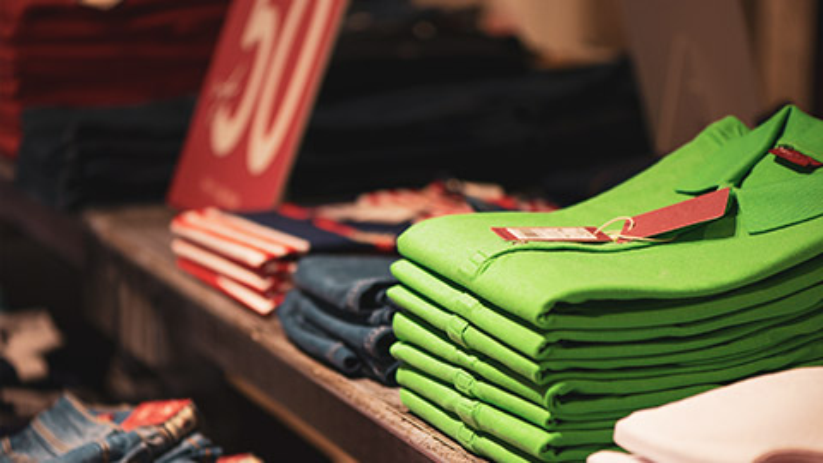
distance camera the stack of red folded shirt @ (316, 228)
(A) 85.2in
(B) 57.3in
B

